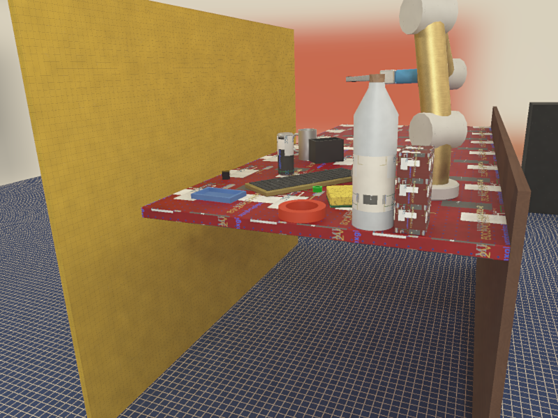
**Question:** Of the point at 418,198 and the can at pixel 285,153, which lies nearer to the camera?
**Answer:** the point at 418,198

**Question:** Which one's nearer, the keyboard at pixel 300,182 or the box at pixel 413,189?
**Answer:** the box

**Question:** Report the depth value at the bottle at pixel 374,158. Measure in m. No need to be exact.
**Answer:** about 0.9 m

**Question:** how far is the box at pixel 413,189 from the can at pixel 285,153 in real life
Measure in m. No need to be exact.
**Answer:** about 0.6 m

